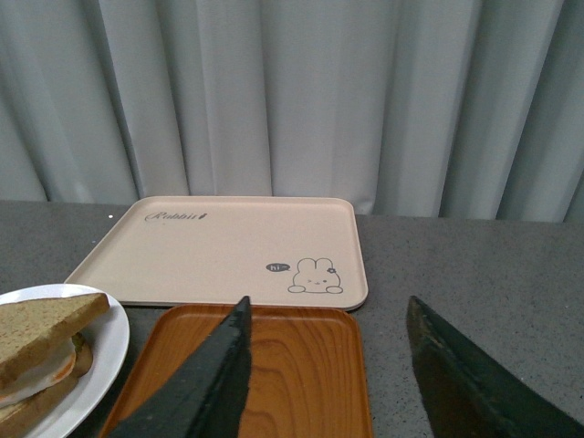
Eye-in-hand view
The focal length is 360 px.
Query: I want to know how far point (445, 32) is from point (414, 422). I need it in millimetres. Leave out the unit.
Result: 471
Query: Estimate depth: point (550, 227). I need it in millimetres. Leave out the unit.
Result: 578
Query: Give me the direct distance from point (550, 227) to point (458, 168). I need it in millimetres. Leave out the unit.
Result: 172
